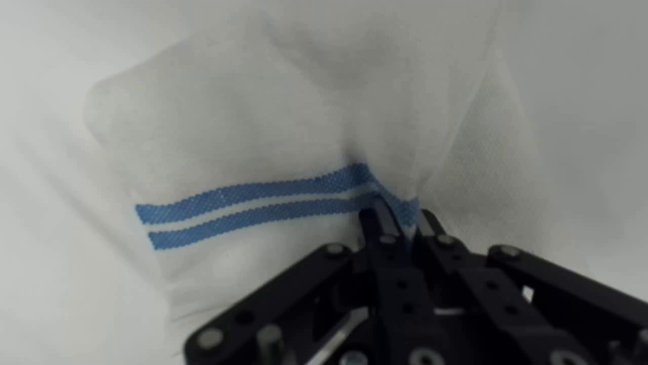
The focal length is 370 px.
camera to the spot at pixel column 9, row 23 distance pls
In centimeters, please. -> 16.2 centimeters.
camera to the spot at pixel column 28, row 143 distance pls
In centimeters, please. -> 18.2 centimeters.
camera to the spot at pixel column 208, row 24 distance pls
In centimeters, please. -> 16.0 centimeters.
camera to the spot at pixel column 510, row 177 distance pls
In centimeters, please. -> 16.9 centimeters.
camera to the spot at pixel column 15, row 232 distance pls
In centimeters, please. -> 20.1 centimeters.
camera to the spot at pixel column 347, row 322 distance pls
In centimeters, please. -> 12.3 centimeters.
